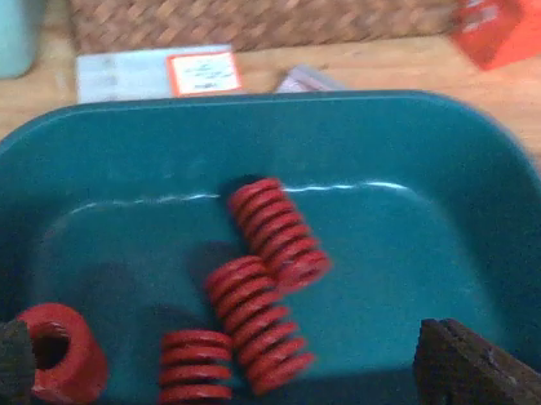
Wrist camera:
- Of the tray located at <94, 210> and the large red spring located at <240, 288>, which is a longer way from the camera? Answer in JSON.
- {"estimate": "tray"}
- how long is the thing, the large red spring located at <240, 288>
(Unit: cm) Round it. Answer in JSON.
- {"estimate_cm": 5}
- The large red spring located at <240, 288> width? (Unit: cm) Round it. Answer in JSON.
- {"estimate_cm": 3}
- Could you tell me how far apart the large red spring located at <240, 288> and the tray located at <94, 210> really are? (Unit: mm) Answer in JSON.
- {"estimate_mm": 90}
